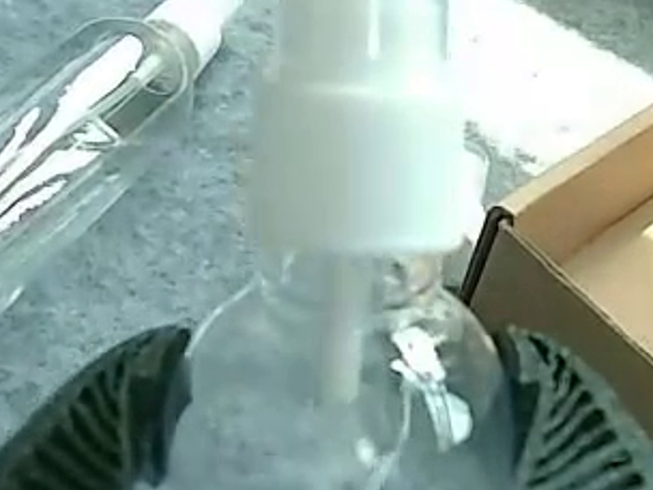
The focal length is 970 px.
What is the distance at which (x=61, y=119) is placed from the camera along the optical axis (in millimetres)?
285

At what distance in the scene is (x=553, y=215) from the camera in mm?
240

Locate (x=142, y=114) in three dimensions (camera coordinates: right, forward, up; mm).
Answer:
(-54, 288, 39)

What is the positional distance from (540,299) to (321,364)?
121mm

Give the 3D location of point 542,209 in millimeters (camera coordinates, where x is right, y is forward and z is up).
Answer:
(52, 232, 8)

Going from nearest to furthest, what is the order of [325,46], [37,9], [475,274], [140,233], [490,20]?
[325,46]
[475,274]
[140,233]
[37,9]
[490,20]

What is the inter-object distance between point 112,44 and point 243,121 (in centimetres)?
4.5

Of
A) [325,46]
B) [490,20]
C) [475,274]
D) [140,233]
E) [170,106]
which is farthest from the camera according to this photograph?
[490,20]

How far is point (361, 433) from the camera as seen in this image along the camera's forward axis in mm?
113

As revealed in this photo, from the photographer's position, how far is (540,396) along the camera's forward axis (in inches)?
4.36

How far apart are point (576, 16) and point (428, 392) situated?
0.916 ft

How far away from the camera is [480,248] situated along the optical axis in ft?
0.760

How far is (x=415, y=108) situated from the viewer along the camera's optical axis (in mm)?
105

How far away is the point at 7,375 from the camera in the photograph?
0.229 metres

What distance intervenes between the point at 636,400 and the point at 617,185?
2.81 inches

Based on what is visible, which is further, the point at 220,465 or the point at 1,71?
the point at 1,71

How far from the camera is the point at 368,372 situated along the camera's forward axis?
0.113m

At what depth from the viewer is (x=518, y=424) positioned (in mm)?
114

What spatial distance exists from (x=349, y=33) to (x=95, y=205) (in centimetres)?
17.5

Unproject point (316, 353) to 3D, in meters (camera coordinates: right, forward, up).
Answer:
(-0.001, 0.112, -0.012)

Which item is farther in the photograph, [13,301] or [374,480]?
[13,301]

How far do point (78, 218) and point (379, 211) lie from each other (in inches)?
6.79
